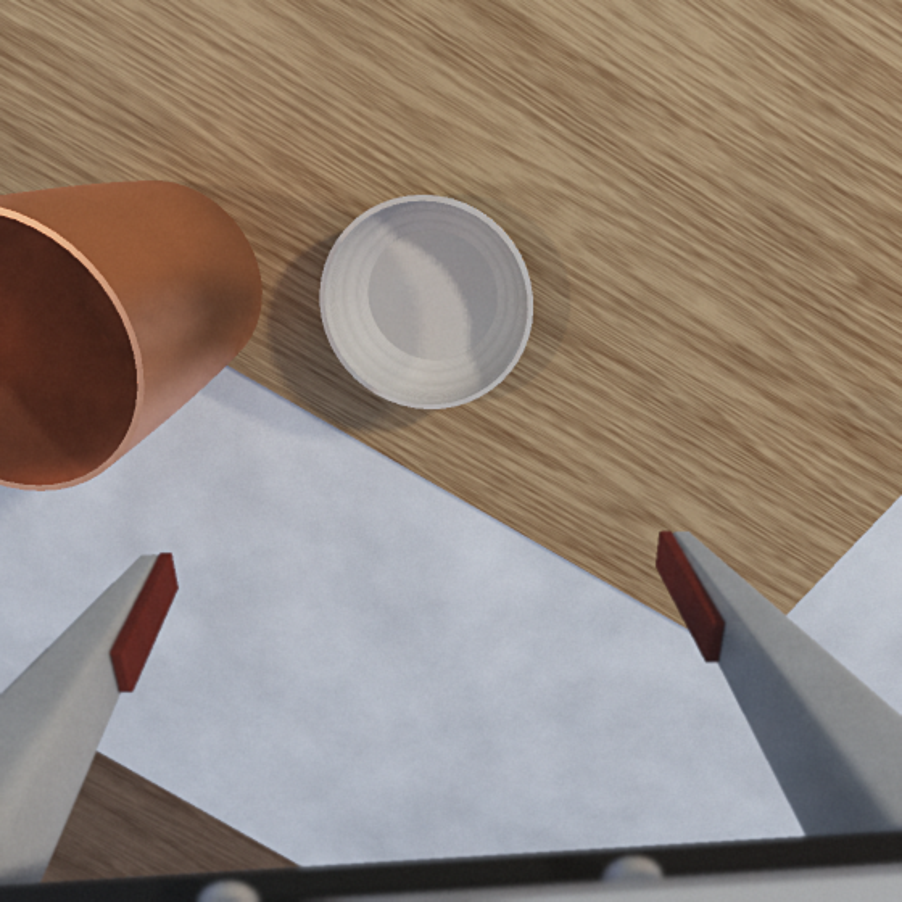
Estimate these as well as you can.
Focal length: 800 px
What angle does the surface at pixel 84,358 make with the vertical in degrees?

3

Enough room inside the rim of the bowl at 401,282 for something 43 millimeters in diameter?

yep

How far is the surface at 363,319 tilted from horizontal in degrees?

37

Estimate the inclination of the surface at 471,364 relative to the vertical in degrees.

50

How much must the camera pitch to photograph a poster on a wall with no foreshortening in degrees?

65

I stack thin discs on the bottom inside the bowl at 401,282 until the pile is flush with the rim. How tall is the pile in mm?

20

